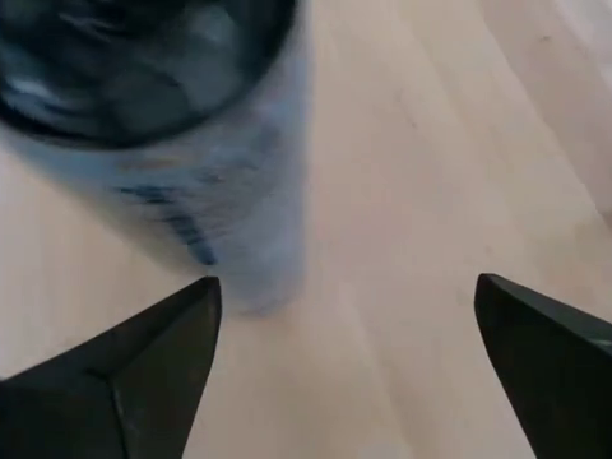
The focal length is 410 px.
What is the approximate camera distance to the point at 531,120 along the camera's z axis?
0.238 m

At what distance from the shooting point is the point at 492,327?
3.82 inches

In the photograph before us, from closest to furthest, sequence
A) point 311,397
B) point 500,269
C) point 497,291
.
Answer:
point 497,291 → point 311,397 → point 500,269

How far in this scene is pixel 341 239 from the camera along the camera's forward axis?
0.212 meters

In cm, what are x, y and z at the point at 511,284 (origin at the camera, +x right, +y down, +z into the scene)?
(5.0, 1.3, 9.9)

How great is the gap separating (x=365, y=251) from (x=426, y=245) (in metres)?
0.032

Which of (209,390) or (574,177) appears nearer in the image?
(209,390)

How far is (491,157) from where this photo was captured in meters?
0.230

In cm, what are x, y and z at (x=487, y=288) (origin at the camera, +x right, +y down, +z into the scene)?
(4.4, 1.4, 10.1)

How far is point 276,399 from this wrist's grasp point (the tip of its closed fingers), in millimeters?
100

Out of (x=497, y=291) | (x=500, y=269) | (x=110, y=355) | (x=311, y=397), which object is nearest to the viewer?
(x=110, y=355)

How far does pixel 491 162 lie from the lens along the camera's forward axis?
0.749 feet

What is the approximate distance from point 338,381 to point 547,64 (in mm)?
225

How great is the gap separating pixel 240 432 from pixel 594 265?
19.2 cm

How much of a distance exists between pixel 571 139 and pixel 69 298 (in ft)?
0.922

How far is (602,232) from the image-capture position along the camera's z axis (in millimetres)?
216

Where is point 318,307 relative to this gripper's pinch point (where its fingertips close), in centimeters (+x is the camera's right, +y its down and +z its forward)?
(-0.5, 1.9, 9.1)

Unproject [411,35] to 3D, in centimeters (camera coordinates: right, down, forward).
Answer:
(6.6, -12.1, 25.8)

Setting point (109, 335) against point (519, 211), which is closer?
point (109, 335)

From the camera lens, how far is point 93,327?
0.196 metres

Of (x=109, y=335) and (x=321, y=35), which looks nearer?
(x=109, y=335)

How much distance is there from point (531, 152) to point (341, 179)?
0.357 feet

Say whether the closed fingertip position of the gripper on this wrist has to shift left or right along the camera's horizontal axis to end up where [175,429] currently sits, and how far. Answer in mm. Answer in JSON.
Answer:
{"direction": "left", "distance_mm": 36}

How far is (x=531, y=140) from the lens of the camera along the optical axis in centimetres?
23.3

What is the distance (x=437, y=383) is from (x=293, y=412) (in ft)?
0.220

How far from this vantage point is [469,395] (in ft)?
0.618

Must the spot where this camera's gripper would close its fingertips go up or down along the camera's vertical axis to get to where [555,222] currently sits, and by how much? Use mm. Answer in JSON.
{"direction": "up", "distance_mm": 22}
